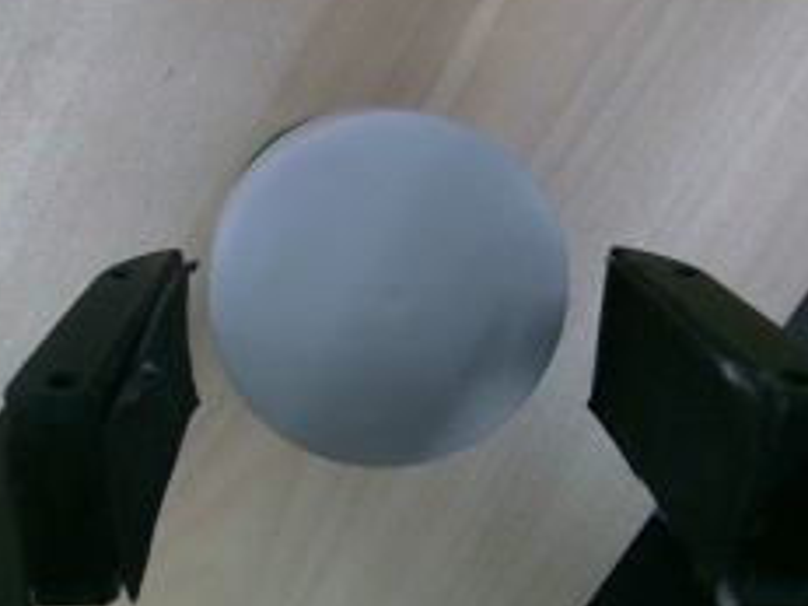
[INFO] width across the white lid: 4.3 cm
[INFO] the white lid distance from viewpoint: 8.9 cm
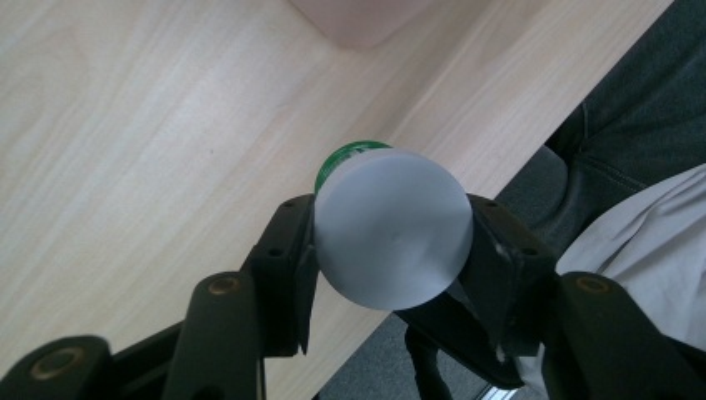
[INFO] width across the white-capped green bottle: 3.9 cm
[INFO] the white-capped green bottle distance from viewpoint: 8.9 cm
